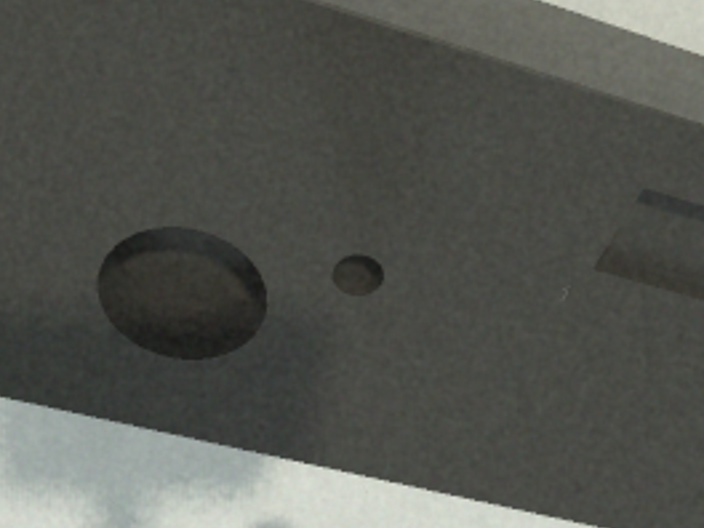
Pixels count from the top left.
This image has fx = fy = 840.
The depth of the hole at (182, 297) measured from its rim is 0.6 inches.
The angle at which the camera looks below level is 54 deg.
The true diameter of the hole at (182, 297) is 1.2 inches.
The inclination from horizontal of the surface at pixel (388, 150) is 0 deg.
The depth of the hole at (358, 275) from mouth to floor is 0.2 inches.
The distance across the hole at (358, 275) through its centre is 0.3 inches.
